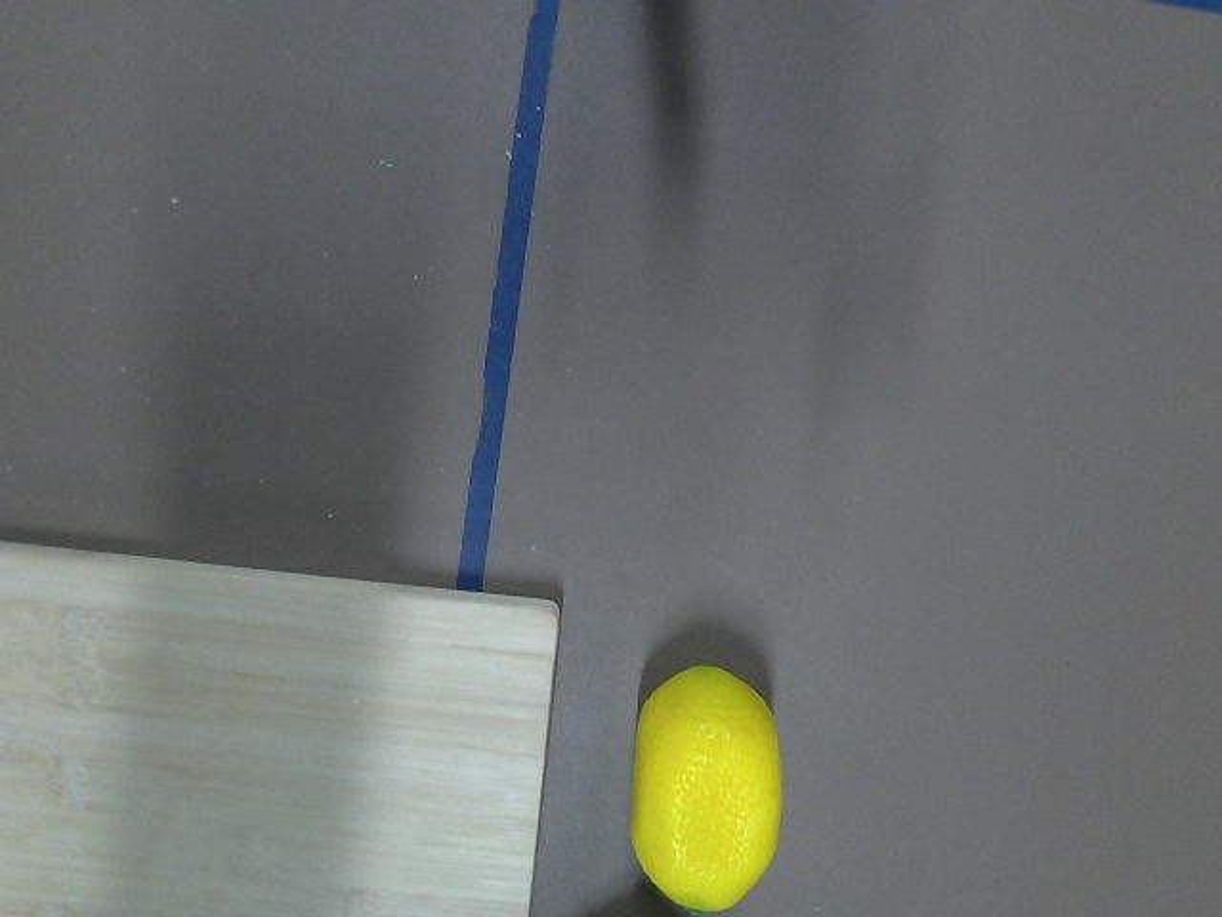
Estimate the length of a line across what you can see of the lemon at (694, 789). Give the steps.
True size ≈ 5.0 cm
Edge pixels: (634, 789), (781, 789)
Size in pixels = 781 - 634 = 147 px
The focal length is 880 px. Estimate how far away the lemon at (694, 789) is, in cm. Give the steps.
Depth = focal length × true size / size in pixels = 880 × 5.0 / 147 = 29.9 cm
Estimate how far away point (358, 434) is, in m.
0.33
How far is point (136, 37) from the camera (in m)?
0.32
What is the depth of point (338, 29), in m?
0.32
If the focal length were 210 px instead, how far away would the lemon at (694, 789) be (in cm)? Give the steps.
Depth = focal length × true size / size in pixels = 210 × 5.0 / 147 = 7.1 cm
